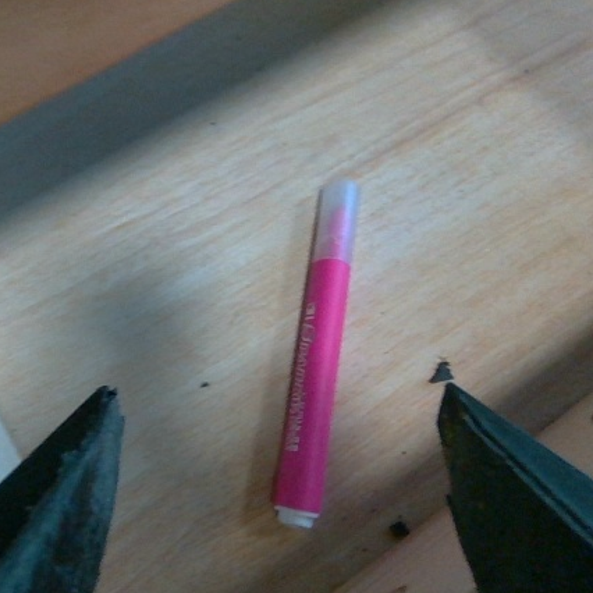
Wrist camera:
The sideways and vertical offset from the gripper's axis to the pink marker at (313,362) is 2.6 centimeters right and 5.5 centimeters down.
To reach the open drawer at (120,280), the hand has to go left.
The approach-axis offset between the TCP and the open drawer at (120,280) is 12.0 centimeters.
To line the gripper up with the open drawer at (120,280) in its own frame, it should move 4.9 centimeters left and 3.8 centimeters down.
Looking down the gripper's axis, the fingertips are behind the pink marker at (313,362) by 8.7 centimeters.
